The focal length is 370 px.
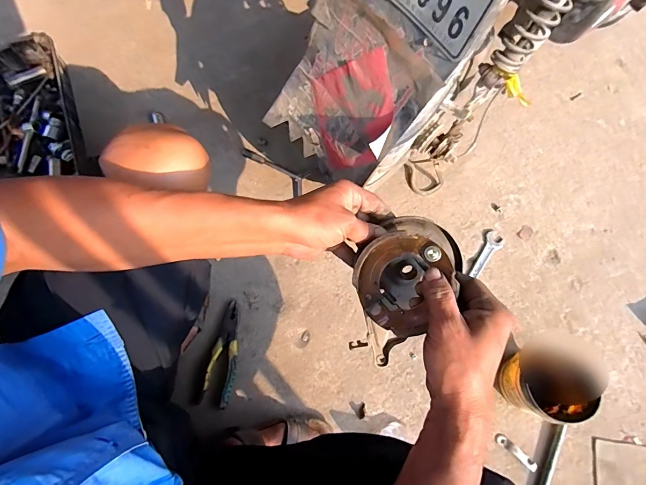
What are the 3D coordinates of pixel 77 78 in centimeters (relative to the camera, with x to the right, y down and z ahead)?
(-53.3, -35.6, 80.9)

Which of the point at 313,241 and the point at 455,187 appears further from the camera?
the point at 455,187

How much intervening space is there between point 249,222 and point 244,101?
0.569m

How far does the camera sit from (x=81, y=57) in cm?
82.6

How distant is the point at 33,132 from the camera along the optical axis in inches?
28.56

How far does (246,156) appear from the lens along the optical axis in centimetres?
78.6

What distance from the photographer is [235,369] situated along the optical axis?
668 millimetres

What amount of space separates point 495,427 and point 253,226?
1.965 ft

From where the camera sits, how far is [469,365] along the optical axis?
0.303 m

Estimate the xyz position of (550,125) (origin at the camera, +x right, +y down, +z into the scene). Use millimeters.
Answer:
(514, -265, 843)

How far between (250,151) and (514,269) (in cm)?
59.4

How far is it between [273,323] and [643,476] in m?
0.686

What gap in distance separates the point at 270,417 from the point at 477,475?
1.426 ft

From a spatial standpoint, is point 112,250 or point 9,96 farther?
point 9,96

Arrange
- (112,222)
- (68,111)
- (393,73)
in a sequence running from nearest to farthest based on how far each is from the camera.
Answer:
(112,222) → (393,73) → (68,111)

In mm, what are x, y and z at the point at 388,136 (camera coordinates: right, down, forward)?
(76, -124, 434)

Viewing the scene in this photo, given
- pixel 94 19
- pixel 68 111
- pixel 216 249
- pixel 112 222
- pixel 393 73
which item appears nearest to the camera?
pixel 112 222

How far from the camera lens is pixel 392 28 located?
39.7cm

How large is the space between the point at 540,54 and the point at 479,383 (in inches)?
35.42

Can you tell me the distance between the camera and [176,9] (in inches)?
35.12

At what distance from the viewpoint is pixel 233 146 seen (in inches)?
31.33

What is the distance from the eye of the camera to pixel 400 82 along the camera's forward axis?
0.410 m
